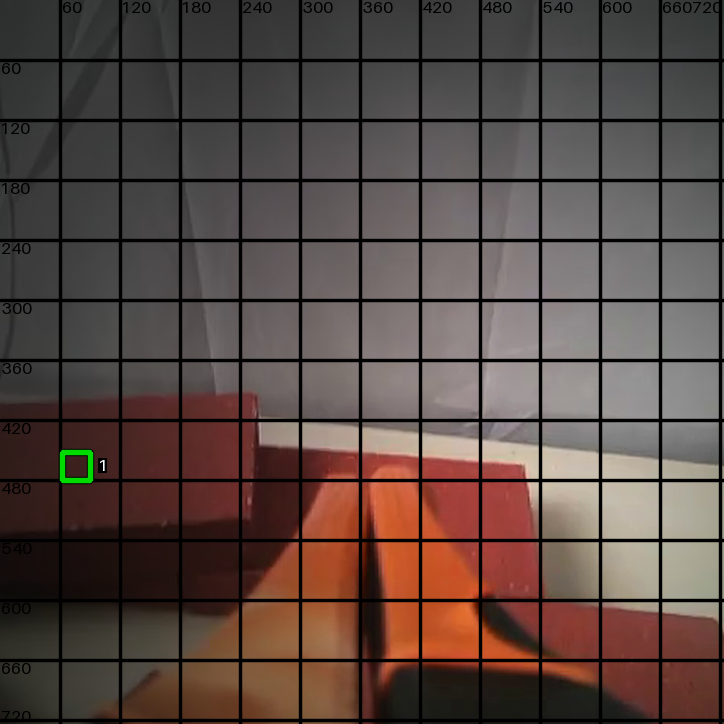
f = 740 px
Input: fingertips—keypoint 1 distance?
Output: 407 mm.
